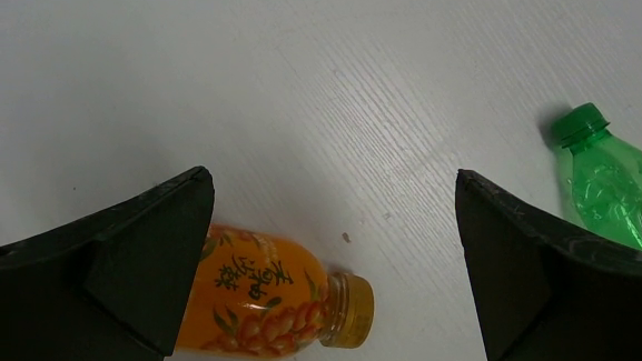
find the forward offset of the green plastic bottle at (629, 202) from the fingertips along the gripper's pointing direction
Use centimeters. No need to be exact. Approximately 5cm.
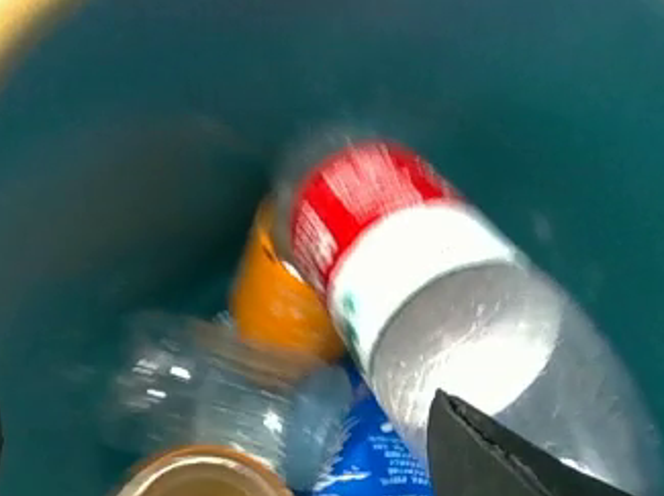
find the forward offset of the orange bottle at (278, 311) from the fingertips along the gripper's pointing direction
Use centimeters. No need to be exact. Approximately 12cm.
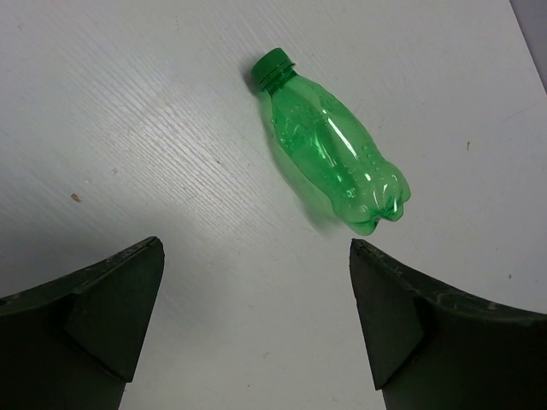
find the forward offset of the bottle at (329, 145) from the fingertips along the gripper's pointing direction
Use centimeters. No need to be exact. Approximately 11cm.
